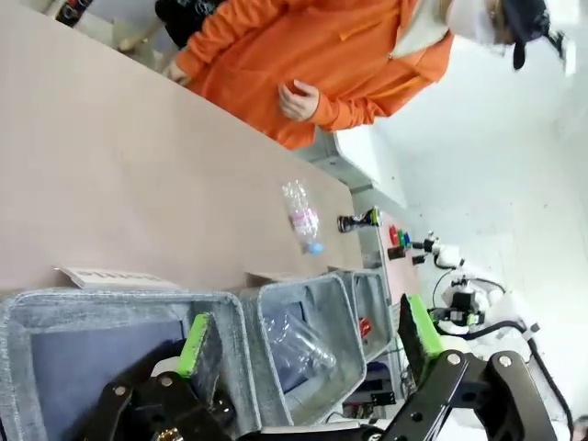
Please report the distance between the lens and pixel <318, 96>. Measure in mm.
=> about 808 mm
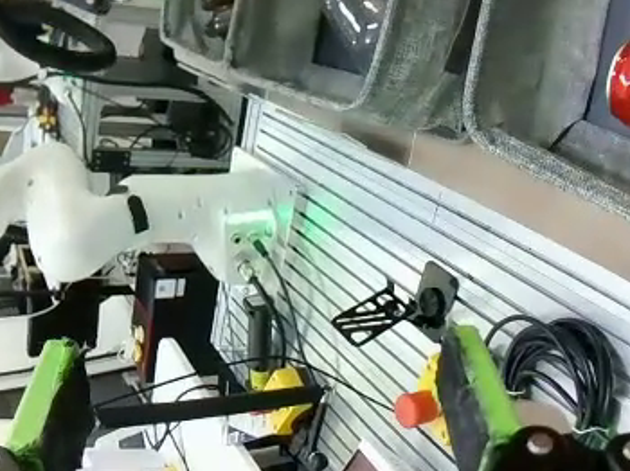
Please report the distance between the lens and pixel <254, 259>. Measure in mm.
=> about 1034 mm
